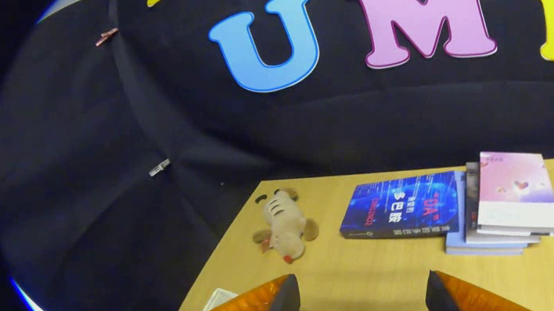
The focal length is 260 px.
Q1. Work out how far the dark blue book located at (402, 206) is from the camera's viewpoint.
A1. around 48.8 cm

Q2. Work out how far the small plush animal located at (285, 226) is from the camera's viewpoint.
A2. around 60.7 cm

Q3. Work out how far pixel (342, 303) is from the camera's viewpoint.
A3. around 40.3 cm

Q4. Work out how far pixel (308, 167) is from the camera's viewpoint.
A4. around 92.1 cm

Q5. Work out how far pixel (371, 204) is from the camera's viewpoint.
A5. around 55.6 cm

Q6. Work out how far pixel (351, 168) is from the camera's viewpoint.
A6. around 83.0 cm

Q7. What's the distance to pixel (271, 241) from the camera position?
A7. around 59.2 cm

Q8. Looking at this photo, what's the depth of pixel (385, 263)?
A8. around 43.7 cm

